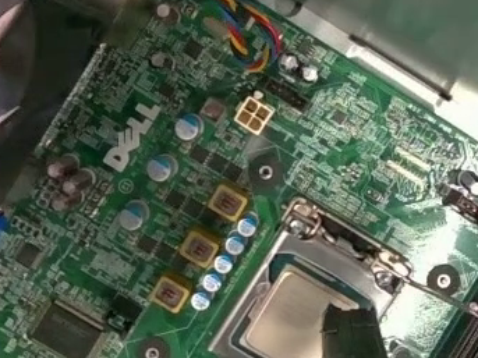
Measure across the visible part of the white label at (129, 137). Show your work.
Real size: about 2.4 cm
Opposite edges: (112, 166), (148, 107)
Apparent size = sqrt((148 - 112)^2 + (166 - 107)^2) = 69 px
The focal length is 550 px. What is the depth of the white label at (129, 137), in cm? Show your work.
Depth = focal length * real size / apparent size = 550 * 2.4 / 69 = 19.1 cm
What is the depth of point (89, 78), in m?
0.192
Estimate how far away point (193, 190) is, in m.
0.194
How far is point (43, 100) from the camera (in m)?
0.137
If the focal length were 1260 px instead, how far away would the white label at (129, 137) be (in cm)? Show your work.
Depth = focal length * real size / apparent size = 1260 * 2.4 / 69 = 43.8 cm
